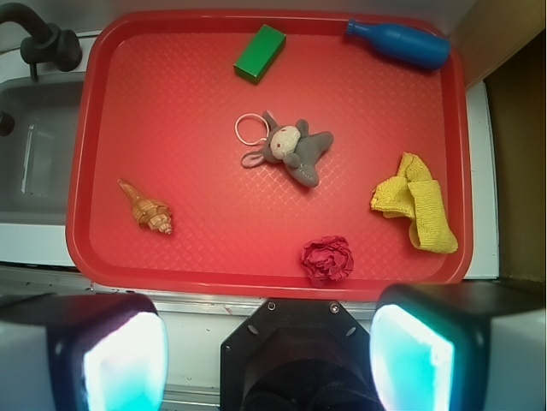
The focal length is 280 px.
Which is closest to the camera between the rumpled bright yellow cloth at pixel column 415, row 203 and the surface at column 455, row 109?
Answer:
The rumpled bright yellow cloth at pixel column 415, row 203, by the look of it.
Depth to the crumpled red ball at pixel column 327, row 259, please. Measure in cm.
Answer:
Looks like 25.3 centimetres.
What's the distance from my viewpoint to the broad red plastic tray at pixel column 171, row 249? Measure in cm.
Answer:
It's 28.6 centimetres away.
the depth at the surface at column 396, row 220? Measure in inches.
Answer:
I'd estimate 11.4 inches.
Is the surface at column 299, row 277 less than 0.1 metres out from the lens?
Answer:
no
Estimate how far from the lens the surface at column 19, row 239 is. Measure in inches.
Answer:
Depth: 11.3 inches.
